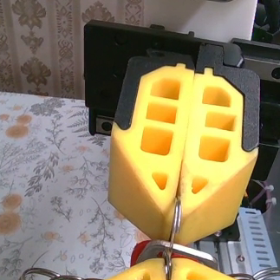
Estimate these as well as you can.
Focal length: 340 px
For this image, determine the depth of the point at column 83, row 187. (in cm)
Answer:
approx. 55.2 cm
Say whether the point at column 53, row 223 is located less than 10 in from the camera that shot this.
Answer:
no
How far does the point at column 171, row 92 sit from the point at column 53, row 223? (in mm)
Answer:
approx. 410 mm
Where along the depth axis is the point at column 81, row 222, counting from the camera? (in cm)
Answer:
approx. 49.6 cm
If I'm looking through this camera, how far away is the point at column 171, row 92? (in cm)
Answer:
approx. 13.0 cm
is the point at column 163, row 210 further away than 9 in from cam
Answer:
no
